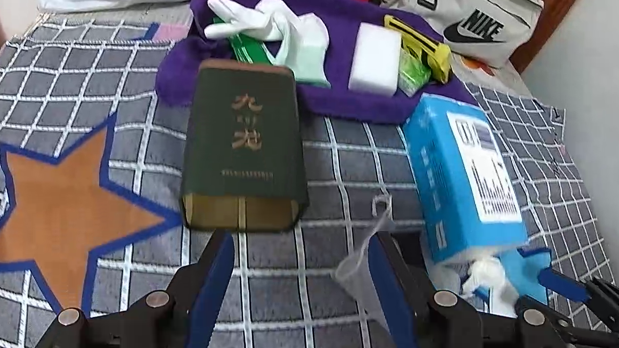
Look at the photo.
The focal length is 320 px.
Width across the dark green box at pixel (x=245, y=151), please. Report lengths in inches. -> 3.1in
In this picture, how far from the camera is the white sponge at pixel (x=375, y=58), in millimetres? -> 327mm
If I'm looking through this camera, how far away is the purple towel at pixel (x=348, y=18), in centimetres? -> 42.8cm
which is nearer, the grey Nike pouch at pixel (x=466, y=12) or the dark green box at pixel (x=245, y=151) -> the dark green box
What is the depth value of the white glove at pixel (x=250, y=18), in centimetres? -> 32.6cm
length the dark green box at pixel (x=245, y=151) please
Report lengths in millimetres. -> 133mm
